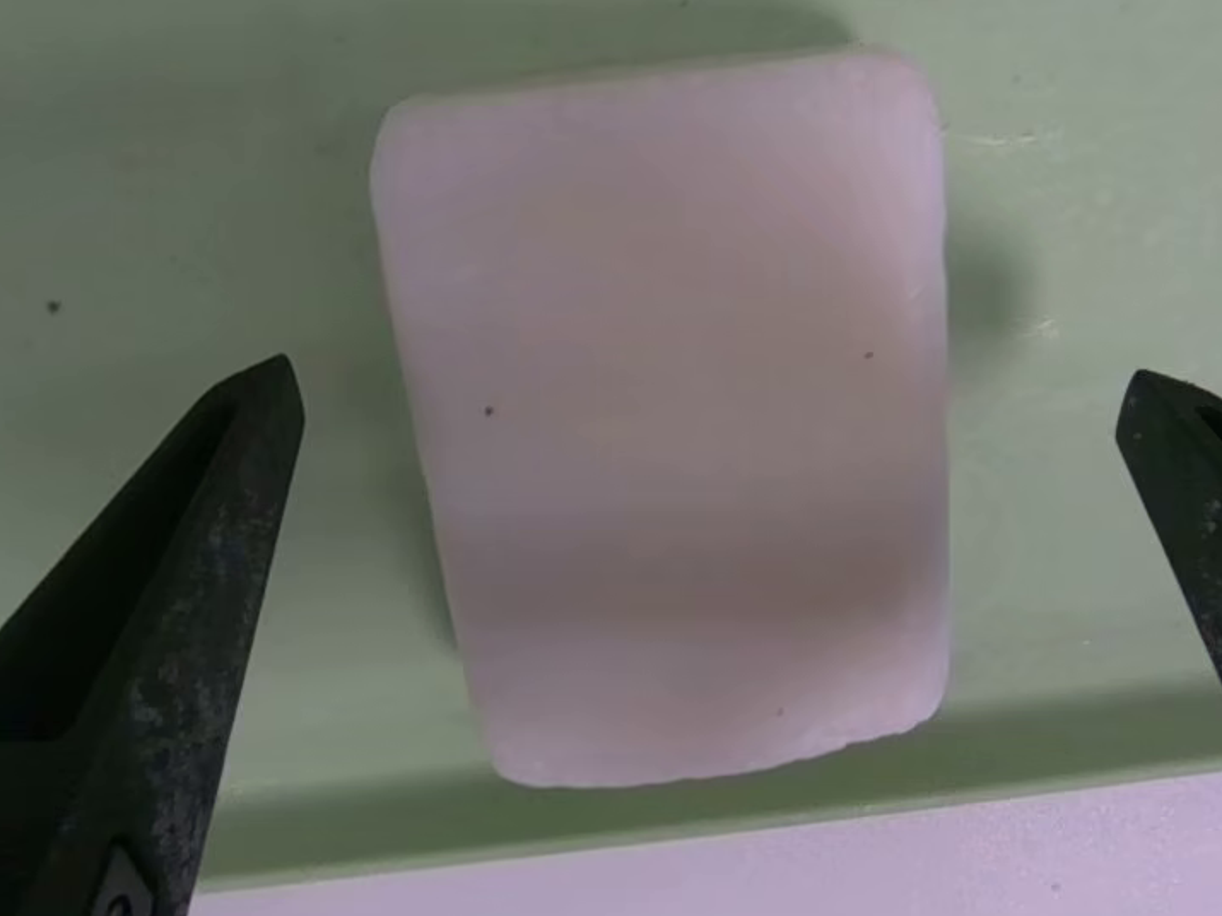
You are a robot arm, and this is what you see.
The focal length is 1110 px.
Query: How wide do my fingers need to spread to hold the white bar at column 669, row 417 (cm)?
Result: roughly 5.8 cm
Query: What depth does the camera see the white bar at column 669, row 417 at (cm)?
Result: Its depth is about 11.9 cm.
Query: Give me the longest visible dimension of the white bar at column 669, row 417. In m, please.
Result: 0.083 m, roughly.
